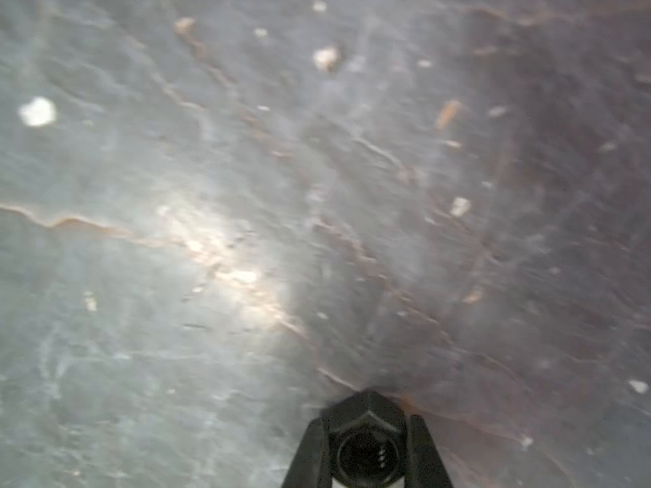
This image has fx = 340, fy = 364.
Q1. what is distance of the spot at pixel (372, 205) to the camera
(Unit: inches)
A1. 3.4 in

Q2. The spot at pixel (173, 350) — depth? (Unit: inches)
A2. 4.0 in

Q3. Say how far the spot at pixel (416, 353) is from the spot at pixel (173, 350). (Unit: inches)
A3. 2.7 in

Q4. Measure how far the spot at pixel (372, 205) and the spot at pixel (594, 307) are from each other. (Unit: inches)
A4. 2.6 in

